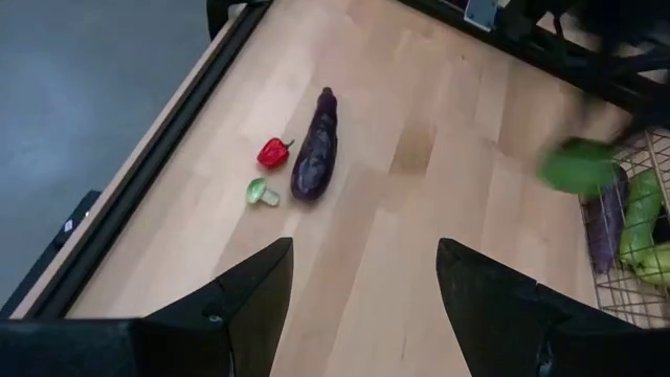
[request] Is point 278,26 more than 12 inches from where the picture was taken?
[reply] Yes.
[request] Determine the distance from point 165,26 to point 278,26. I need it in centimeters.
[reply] 137.2
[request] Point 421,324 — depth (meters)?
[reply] 0.372
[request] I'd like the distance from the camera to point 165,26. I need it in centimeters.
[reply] 153.3
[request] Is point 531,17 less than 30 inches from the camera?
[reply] Yes.
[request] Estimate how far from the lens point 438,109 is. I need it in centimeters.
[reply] 48.9
